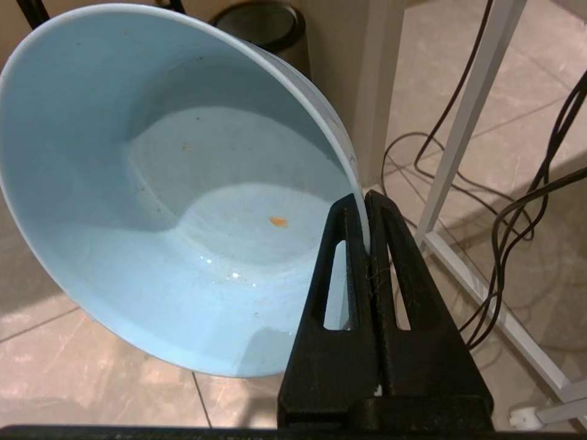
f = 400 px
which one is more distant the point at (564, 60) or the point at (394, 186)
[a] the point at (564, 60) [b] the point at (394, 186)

[a]

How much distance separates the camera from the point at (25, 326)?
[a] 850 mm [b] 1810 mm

[a]

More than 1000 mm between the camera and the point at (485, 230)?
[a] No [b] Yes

[a]

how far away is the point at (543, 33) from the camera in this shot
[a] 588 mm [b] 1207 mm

[b]

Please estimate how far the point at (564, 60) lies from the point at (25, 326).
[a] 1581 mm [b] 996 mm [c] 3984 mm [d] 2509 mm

[a]

